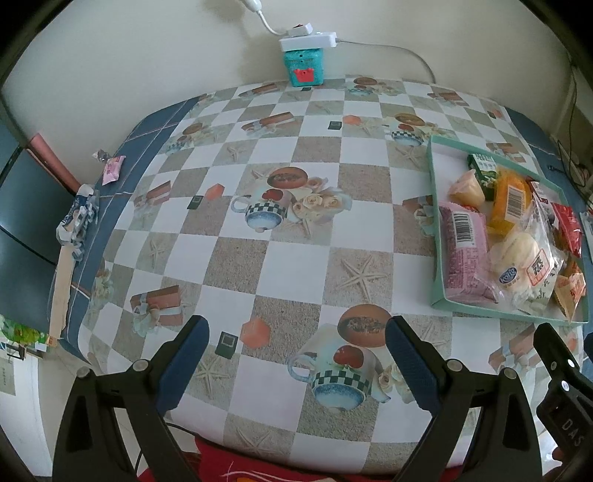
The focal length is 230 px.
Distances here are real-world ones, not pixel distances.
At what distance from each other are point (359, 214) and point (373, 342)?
0.439ft

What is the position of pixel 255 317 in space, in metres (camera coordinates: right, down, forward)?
(-0.039, 0.061, 0.212)

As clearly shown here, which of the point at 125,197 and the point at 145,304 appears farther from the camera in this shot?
the point at 125,197

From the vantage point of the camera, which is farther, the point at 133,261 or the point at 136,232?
the point at 136,232

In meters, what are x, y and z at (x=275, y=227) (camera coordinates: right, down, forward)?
(-0.023, -0.030, 0.253)

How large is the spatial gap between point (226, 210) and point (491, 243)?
306 mm

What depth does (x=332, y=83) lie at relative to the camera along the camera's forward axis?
1.279 feet

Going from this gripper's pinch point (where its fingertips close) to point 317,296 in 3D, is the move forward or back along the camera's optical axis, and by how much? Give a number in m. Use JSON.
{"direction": "forward", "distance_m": 0.081}

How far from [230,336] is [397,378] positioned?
16.2 cm

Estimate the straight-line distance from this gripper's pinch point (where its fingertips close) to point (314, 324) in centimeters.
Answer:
7.8

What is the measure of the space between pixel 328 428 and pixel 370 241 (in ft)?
0.608

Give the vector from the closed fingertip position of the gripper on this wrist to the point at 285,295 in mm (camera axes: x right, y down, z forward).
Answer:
(-10, 4, 87)

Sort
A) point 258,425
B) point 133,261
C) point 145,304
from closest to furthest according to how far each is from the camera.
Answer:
point 258,425
point 145,304
point 133,261

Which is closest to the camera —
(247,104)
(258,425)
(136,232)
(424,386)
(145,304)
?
(424,386)

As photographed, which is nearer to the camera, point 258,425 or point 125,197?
point 258,425

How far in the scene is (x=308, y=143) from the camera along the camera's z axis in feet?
1.000

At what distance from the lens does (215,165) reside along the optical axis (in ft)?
1.056

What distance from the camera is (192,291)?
0.237m

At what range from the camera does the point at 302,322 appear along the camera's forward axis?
0.668ft

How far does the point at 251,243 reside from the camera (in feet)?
0.819

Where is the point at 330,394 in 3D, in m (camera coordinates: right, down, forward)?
(0.030, 0.121, 0.169)

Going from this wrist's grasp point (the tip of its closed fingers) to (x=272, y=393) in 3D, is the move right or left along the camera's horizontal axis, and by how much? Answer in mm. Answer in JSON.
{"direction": "left", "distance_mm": 20}

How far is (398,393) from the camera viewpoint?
0.158 meters

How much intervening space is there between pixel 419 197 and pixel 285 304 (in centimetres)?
19.6

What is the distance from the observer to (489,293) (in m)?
0.151

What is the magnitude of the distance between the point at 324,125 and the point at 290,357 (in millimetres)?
327

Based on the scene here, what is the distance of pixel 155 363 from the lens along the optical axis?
0.066 metres
